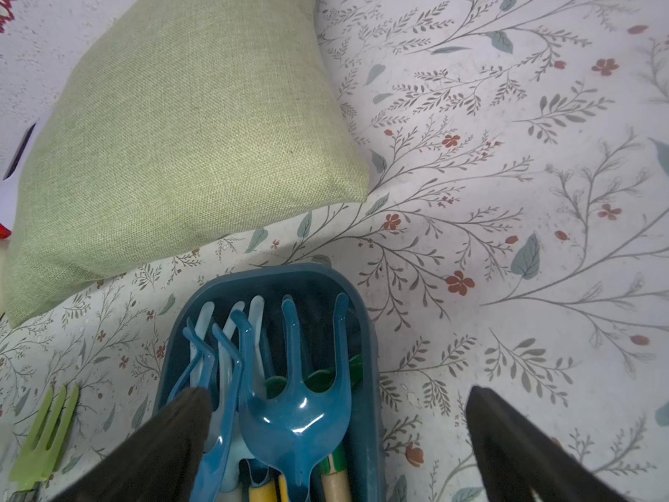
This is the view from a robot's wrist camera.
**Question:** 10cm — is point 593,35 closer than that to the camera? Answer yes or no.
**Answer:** No

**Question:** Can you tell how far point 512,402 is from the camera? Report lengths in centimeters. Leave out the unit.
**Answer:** 18.2

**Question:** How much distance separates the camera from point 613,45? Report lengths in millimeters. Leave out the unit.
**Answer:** 230

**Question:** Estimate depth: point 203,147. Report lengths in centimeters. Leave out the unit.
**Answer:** 21.6

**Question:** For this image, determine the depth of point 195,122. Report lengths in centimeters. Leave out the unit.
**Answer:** 22.0

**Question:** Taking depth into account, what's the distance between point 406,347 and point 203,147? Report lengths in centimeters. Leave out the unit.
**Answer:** 21.2

